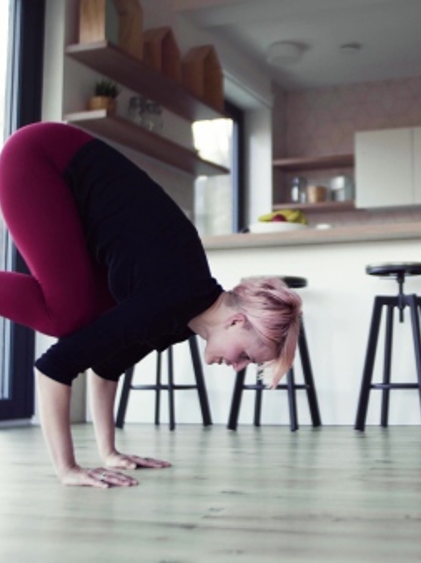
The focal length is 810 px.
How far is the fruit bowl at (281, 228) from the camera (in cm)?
379.5
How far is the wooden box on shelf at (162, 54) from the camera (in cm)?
453.9
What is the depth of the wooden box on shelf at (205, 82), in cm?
490.6
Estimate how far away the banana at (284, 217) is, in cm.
397.3
